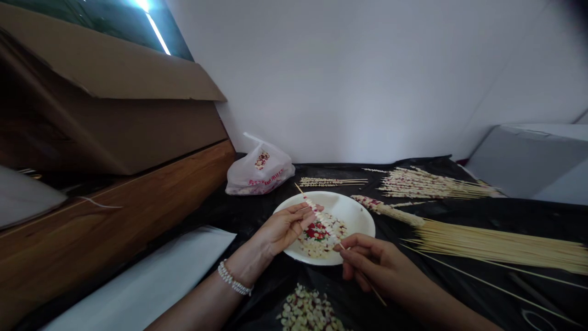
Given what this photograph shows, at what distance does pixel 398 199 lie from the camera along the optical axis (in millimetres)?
424

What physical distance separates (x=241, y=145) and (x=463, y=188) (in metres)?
0.804

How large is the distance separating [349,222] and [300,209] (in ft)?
0.427

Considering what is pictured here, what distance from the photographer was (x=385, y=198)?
0.433 meters

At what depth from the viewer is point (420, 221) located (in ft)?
1.020

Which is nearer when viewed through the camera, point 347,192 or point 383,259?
point 383,259

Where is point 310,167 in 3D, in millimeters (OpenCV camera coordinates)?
(51, 2, 654)

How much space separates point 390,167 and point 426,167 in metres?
0.127

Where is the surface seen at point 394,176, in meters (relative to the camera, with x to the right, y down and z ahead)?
(0.345, 0.041, 0.517)

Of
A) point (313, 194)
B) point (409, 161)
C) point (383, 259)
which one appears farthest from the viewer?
point (409, 161)

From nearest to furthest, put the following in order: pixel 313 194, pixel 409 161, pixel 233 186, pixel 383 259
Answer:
pixel 383 259 < pixel 313 194 < pixel 233 186 < pixel 409 161

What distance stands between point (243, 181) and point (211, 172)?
0.170 metres

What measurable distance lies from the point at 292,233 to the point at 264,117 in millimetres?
568

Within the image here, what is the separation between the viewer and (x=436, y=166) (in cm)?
55.1

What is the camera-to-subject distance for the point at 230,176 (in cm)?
45.4

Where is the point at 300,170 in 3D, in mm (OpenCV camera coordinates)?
(6, 17, 639)

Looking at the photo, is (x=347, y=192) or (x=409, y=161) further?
(x=409, y=161)

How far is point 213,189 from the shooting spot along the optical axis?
537mm

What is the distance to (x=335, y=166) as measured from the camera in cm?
65.4

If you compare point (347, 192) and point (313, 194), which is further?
point (347, 192)

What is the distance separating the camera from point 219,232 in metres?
0.345

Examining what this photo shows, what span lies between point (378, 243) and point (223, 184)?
564mm

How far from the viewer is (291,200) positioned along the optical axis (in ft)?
1.230
